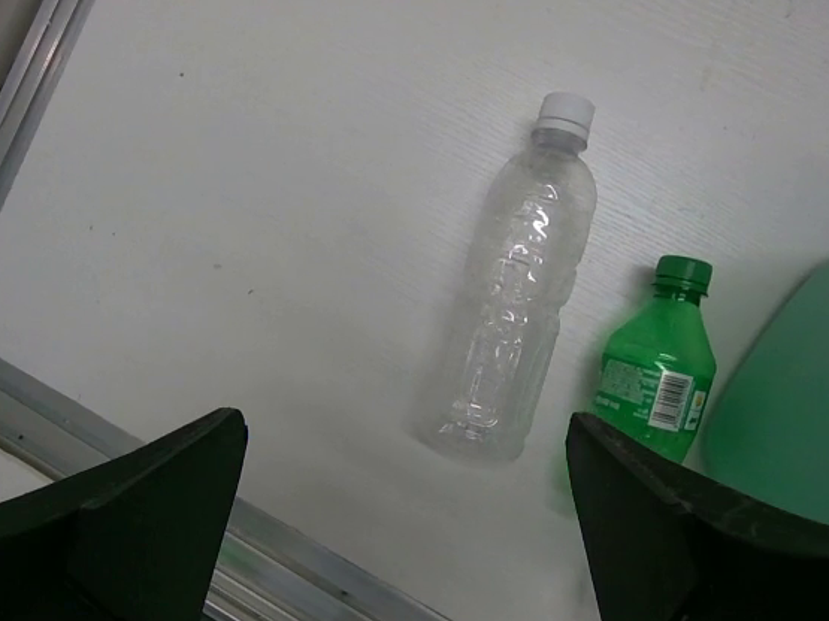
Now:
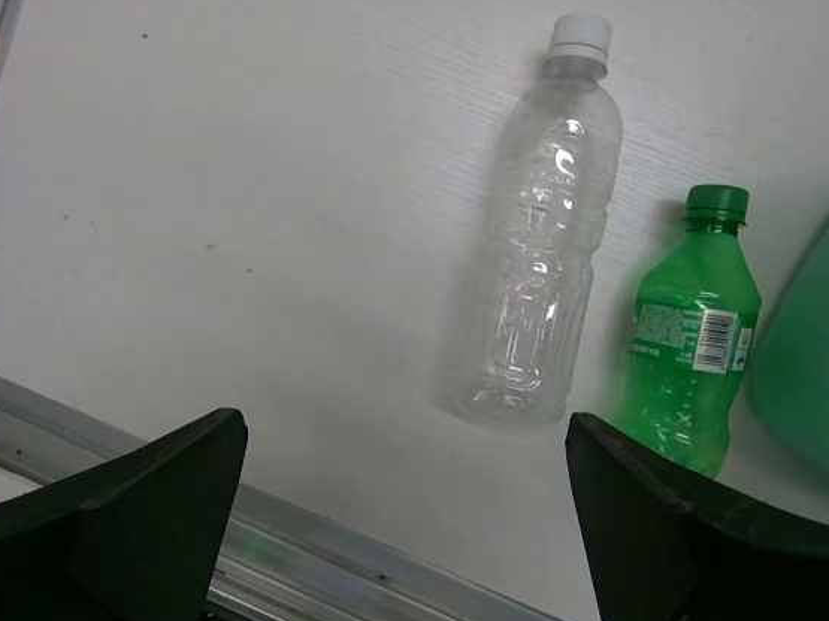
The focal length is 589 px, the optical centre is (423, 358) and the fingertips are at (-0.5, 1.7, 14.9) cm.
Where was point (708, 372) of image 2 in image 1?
[662, 429]
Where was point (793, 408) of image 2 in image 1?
[739, 470]
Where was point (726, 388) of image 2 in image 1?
[678, 445]
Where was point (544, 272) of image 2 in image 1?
[511, 320]
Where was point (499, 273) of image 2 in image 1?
[473, 316]
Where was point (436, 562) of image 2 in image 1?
[395, 583]
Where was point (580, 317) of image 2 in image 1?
[544, 365]
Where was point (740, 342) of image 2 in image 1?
[693, 404]
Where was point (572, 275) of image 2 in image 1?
[538, 325]
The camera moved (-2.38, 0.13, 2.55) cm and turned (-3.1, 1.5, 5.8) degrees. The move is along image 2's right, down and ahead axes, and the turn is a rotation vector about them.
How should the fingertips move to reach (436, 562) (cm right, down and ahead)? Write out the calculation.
Match in image 1: (395, 583)
Lens distortion: small
Without the rotation = (395, 583) rotated by (3.1, -1.5, -5.8) degrees = (401, 550)
Shift in x = 401 − 436 = -35 px
Pixels from centre = 401 − 423 = -22 px
Depth = (focal length × move right − pixels from centre × move ahead) / shift = (589 × (-2.38) − (-22) × 2.55) / (-35) = (-1401.82 − (-56.1)) / (-35) = -1345.72 / (-35) = 38.4 cm
Right of the camera = (x − centre x) × depth / focal length = (436 − 423) × 38.4 / 589 = 0.8 cm
Down from the camera = (y − centre y) × depth / focal length = (562 − 358) × 38.4 / 589 = 13.3 cm
Offset = (right, down, depth) − fingertips = (0.8, 13.3, 38.4) − (-0.5, 1.7, 14.9) = (1.3, 11.6, 23.5) cm
Between the fingers? no
